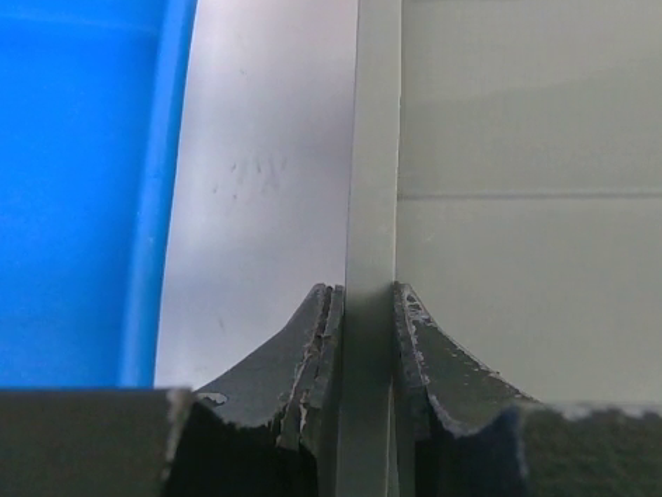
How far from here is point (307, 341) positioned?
102 mm

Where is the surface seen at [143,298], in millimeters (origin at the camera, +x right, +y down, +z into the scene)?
(-94, 25, 285)

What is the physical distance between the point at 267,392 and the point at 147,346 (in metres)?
0.221

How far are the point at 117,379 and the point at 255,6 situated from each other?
32.7 centimetres

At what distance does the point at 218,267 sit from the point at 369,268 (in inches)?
11.72

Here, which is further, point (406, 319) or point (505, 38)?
point (505, 38)

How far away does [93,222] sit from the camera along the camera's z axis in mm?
413

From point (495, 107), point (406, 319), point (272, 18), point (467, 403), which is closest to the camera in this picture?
point (467, 403)

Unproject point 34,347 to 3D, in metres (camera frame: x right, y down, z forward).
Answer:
(-0.204, 0.068, 0.393)

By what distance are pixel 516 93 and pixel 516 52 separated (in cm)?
1.6

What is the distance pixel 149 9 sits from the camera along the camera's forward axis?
41.0 cm

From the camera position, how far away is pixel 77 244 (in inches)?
16.10

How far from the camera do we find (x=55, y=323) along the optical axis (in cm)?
39.8

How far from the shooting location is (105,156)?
1.388 feet

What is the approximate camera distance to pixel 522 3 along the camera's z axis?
19.3 centimetres

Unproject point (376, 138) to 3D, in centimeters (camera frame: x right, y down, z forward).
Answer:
(1.3, -3.0, 14.8)

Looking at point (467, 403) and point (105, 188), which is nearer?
point (467, 403)

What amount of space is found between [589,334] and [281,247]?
0.288 m

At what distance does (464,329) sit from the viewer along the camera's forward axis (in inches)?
6.57

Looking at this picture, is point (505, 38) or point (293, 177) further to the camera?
point (293, 177)

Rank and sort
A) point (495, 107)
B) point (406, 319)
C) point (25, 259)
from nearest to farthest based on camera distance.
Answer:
point (406, 319) < point (495, 107) < point (25, 259)

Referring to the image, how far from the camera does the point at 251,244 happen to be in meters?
0.424

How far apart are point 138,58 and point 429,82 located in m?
0.323
